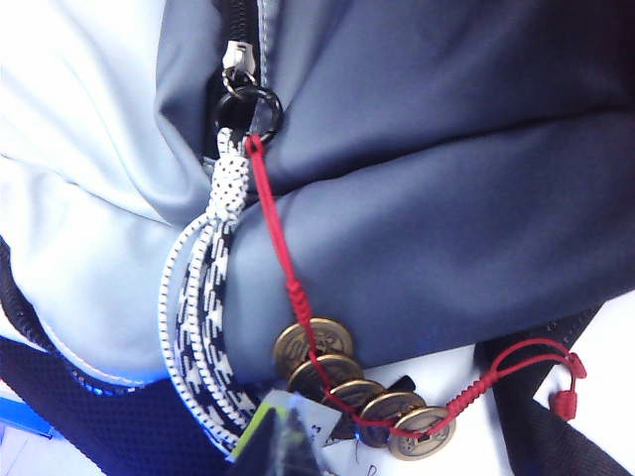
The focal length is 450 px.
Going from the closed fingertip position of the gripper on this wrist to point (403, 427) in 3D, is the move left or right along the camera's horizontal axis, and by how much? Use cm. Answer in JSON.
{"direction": "right", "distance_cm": 3.4}

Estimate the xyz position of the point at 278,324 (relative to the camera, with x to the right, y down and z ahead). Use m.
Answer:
(-0.014, 0.027, 0.136)

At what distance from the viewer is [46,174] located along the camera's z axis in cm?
18.2

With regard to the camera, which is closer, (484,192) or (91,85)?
(484,192)

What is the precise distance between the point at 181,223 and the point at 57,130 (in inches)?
2.98

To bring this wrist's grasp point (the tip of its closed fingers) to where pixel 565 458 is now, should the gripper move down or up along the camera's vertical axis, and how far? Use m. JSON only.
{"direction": "down", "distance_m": 0.032}

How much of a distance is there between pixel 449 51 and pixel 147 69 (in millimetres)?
114

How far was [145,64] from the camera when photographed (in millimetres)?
175

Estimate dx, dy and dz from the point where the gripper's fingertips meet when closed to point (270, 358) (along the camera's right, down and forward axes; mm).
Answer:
(-7, 0, 43)

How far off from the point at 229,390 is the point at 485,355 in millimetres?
86

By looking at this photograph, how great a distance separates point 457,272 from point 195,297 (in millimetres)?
76

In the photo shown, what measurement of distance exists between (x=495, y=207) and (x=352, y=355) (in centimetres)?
6.1

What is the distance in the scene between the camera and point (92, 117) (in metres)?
0.18

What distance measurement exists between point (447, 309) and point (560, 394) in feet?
0.18

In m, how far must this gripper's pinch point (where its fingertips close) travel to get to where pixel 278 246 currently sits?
0.05

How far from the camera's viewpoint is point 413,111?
12.6 cm

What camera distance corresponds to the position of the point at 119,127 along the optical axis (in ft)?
0.55

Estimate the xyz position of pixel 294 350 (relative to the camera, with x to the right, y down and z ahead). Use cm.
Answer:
(-0.9, 3.5, 13.8)

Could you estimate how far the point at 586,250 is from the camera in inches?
5.00

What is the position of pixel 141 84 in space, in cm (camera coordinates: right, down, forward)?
(-6.9, -5.8, 17.3)

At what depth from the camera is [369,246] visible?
0.420 feet

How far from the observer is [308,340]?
0.14 meters

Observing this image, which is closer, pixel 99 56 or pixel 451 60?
pixel 451 60

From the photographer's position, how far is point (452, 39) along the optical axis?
0.12 m
